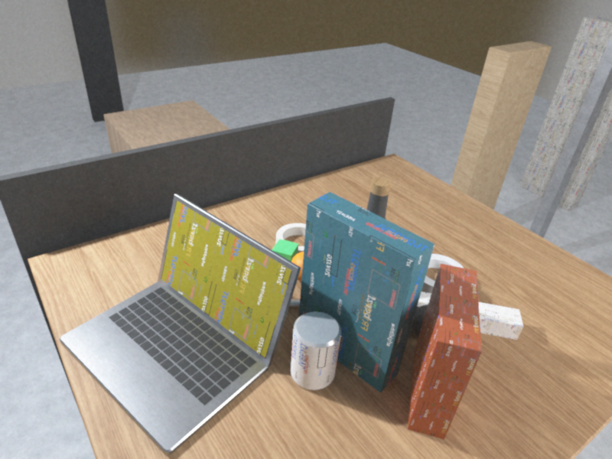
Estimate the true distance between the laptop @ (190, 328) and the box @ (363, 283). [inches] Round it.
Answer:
about 13 in
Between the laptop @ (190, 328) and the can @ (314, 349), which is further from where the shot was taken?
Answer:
the laptop
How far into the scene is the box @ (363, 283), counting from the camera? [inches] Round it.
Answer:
about 27 in
